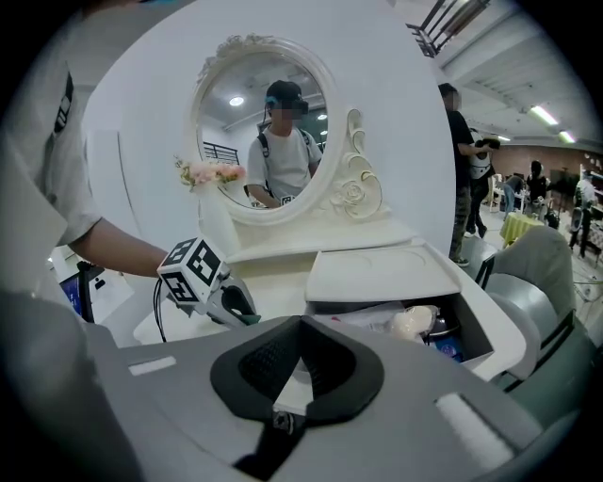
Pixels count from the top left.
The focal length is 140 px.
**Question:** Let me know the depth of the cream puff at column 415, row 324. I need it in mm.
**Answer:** Around 128mm

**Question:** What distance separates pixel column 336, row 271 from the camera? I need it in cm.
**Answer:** Around 25.3cm

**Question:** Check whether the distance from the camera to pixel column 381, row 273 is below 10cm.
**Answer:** No

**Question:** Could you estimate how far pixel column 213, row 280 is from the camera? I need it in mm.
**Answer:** Around 189mm

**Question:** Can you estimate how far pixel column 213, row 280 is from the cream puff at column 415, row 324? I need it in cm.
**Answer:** Around 27.5cm

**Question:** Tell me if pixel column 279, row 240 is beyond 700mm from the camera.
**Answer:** No

